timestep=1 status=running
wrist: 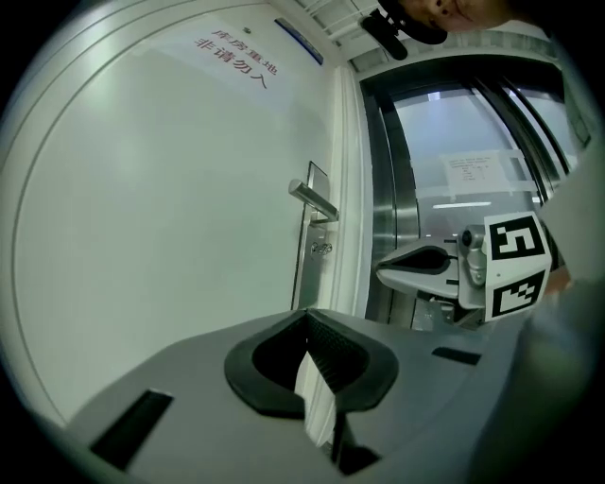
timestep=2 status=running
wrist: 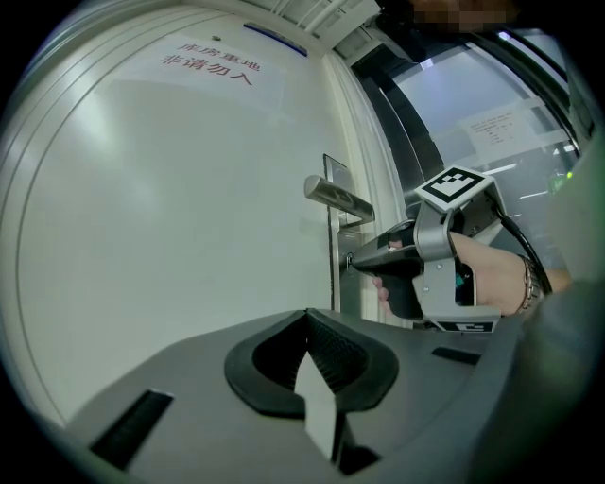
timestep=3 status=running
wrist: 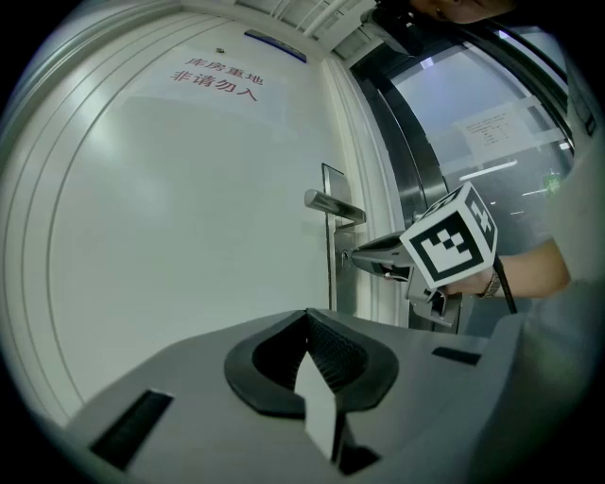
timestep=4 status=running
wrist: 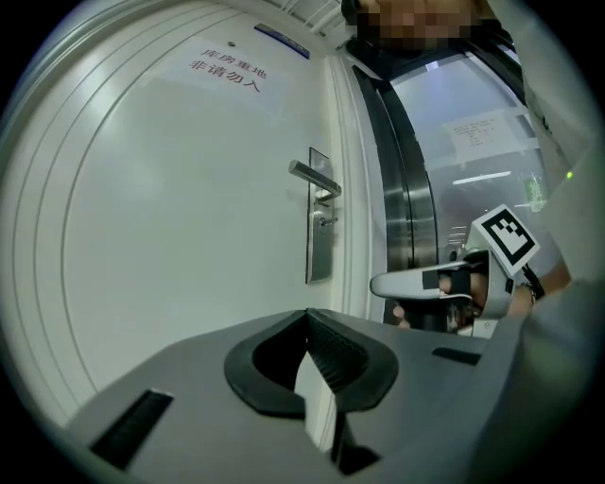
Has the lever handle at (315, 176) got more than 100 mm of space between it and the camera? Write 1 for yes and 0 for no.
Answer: 1
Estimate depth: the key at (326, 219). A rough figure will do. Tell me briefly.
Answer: Approximately 338 mm.
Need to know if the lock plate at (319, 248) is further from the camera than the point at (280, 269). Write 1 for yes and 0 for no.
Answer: 1
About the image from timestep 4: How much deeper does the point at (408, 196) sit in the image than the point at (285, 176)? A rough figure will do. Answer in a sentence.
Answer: My estimate is 291 mm.
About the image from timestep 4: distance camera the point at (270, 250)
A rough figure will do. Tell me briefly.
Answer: Looks like 255 mm.
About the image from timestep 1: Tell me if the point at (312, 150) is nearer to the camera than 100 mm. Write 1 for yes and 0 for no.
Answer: 0
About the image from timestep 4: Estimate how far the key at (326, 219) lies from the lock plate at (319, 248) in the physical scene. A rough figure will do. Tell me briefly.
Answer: Best guess: 71 mm.
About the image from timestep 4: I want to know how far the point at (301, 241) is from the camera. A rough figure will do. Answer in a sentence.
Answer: The depth is 297 mm.
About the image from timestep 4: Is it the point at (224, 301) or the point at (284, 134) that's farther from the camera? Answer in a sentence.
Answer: The point at (284, 134) lies farther out.
